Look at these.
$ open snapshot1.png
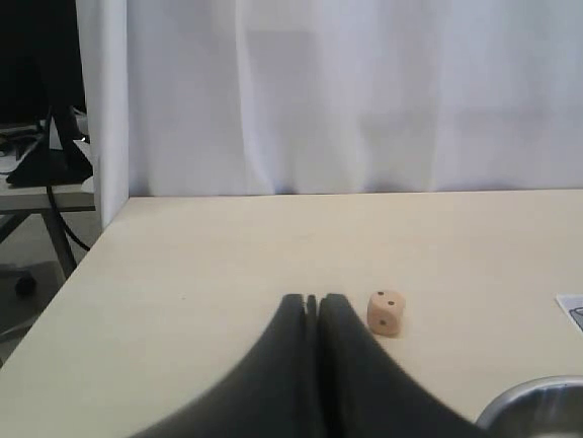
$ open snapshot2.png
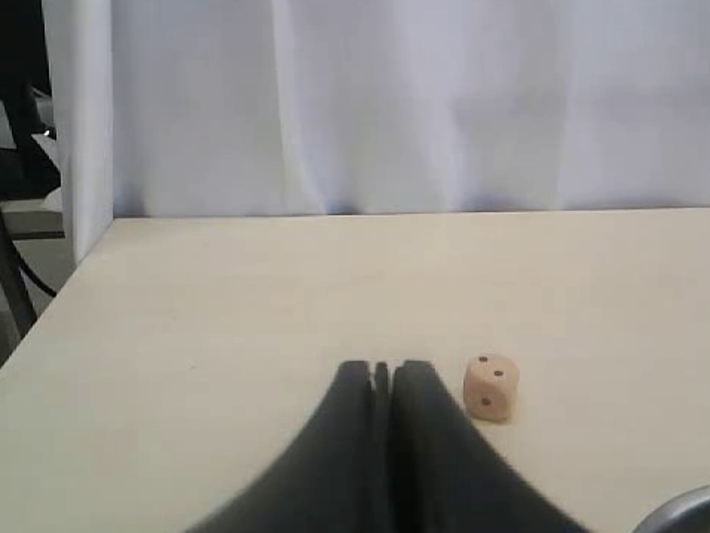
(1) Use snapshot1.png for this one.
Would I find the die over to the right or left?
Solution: right
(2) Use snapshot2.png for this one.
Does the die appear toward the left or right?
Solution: right
